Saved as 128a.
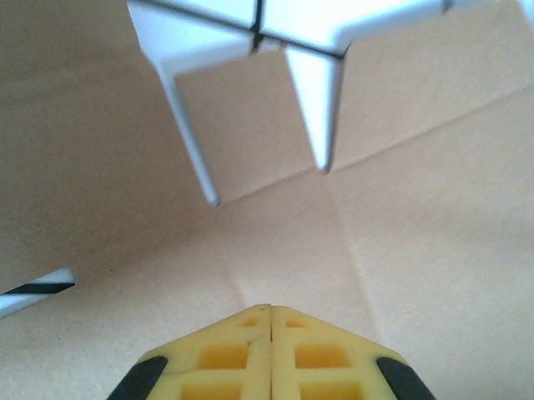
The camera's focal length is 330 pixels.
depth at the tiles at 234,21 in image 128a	124 mm
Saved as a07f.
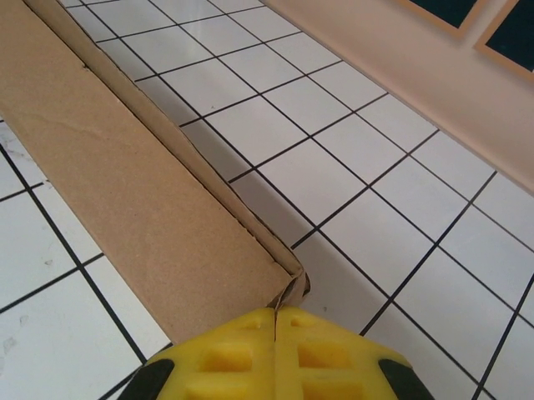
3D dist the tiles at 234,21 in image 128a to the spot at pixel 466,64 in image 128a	125 mm
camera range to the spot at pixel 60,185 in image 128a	104 mm
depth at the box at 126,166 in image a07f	165 mm
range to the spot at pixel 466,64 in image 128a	170 mm
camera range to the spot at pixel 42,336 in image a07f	239 mm
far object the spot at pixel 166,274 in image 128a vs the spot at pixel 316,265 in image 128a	the spot at pixel 316,265 in image 128a
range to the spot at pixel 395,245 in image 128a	156 mm
